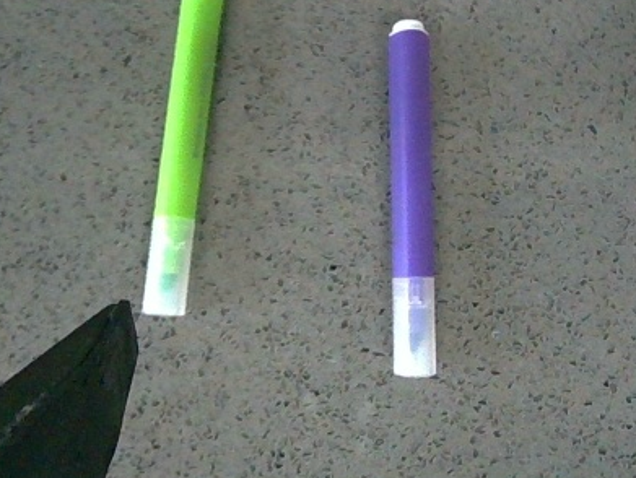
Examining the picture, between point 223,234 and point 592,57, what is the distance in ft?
0.53

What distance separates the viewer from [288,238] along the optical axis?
24.5 cm

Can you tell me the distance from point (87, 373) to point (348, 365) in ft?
0.54

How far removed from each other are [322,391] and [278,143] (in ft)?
0.31

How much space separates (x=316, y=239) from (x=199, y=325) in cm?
5.3

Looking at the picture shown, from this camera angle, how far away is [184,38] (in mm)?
240

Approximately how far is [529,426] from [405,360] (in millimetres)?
53

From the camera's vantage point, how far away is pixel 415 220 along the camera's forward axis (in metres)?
0.24

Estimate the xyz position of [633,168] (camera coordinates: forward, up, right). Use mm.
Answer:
(247, 27, 122)

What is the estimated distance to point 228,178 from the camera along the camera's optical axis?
24.7cm

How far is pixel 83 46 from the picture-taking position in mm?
251

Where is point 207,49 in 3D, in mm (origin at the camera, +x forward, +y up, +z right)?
(242, 72, -42)

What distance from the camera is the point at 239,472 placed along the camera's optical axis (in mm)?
237

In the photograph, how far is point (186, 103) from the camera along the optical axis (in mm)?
237

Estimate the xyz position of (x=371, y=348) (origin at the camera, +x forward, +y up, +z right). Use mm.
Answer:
(241, -40, 20)

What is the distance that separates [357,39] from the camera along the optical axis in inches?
9.91

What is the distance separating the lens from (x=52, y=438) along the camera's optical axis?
78mm

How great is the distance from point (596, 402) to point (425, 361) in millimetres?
67
